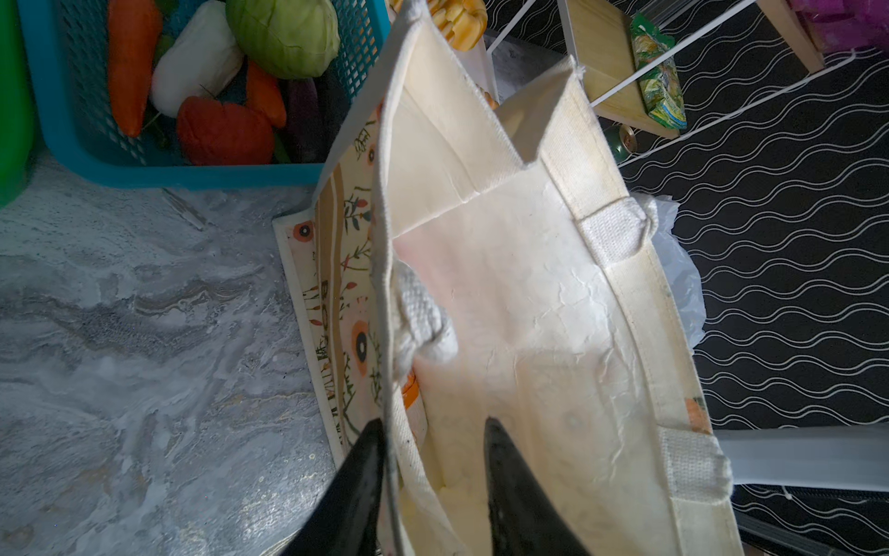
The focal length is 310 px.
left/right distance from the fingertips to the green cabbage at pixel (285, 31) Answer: Left by 0.129 metres.
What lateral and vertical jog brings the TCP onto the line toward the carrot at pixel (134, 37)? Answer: Left by 0.248 metres and up by 0.127 metres.
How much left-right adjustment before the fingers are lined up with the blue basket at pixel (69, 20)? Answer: Left by 0.247 metres.
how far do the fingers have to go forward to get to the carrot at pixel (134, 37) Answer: 0.250 metres.
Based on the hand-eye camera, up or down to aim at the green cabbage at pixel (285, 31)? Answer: Up.
